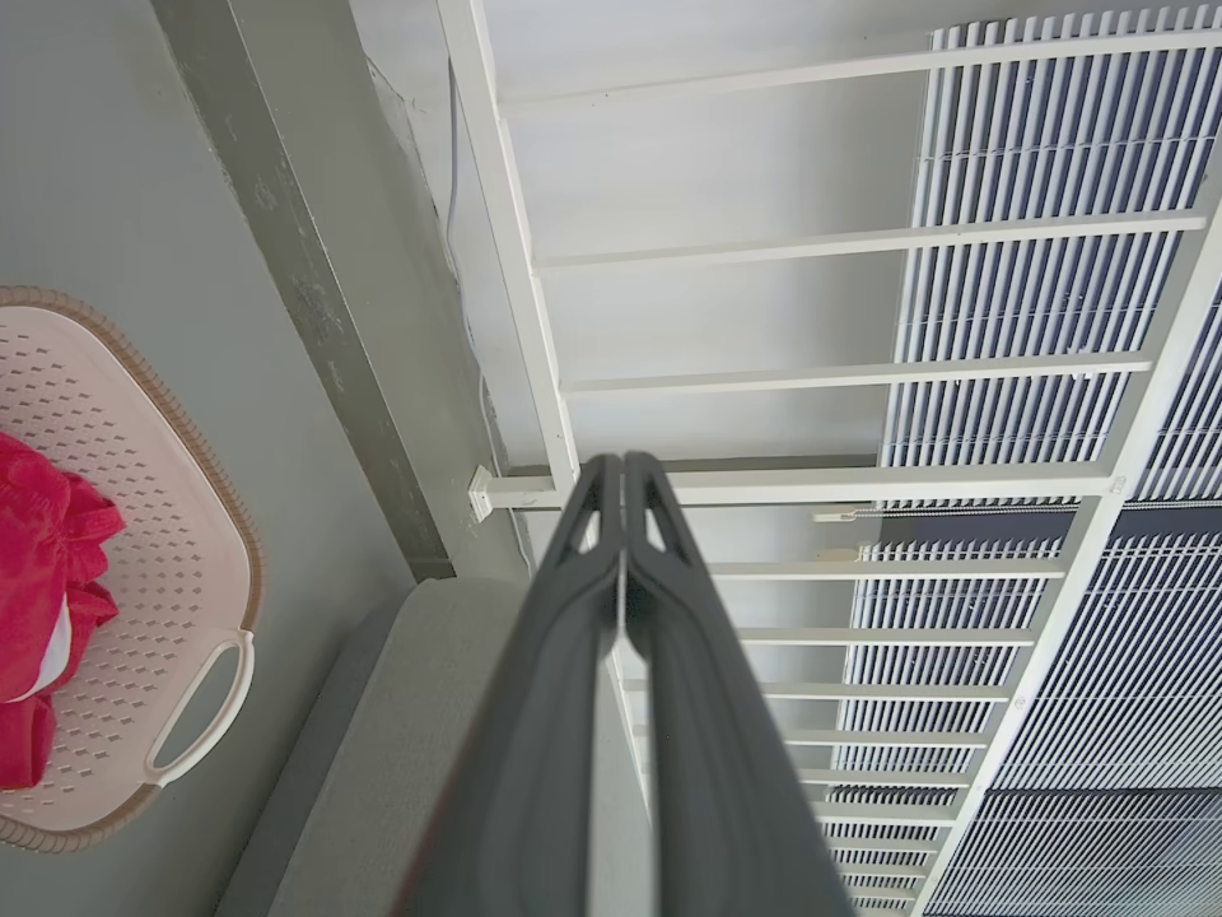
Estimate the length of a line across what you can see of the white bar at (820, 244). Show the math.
Actual span ~ 77.0 cm
Edges: (533, 265), (1205, 218)
Span in pixels = sqrt((1205 - 533)**2 + (265 - 218)**2) = 674 px
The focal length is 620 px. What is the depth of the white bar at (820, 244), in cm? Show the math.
Depth = focal length * actual span / span in pixels = 620 * 77.0 / 674 = 70.8 cm
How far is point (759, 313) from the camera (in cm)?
104.6
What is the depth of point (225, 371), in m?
0.613
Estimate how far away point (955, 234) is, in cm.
70.9
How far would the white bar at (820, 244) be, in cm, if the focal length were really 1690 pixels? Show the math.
Depth = focal length * actual span / span in pixels = 1690 * 77.0 / 674 = 193.1 cm
